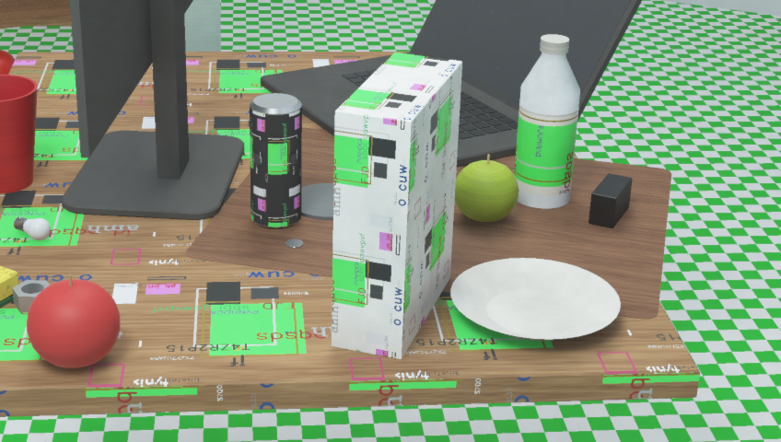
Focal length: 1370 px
How far off is the bottle at <547, 128> from whoever took this picture?

Its depth is about 1.45 m.

Tell me the distance between the camera and pixel <181, 208>.

The camera is 1.44 m from pixel <181, 208>.

Taking depth into account, what's the distance between pixel <124, 235> and the box at <393, 202>?

approx 0.38 m

